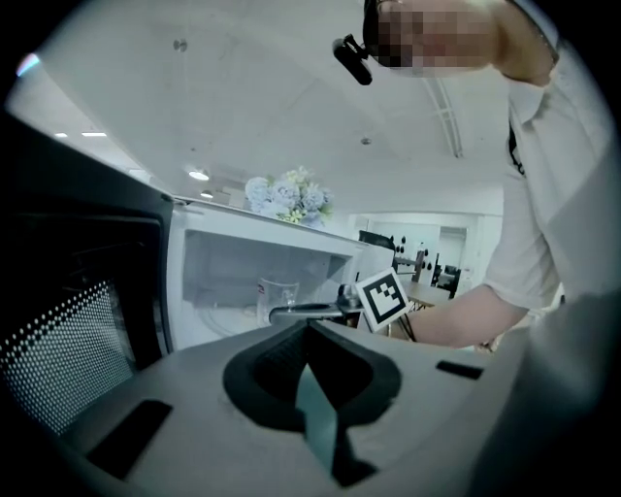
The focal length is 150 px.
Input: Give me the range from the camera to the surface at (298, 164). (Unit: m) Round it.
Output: Its depth is about 4.2 m.
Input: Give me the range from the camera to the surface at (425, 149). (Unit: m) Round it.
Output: Its depth is about 2.5 m.
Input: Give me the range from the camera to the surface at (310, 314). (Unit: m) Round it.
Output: Its depth is about 0.2 m.
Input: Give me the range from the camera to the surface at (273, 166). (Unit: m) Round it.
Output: Its depth is about 4.4 m.
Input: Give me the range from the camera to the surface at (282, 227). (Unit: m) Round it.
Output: Its depth is about 0.2 m.
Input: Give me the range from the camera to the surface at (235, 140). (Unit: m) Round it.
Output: Its depth is about 3.1 m.
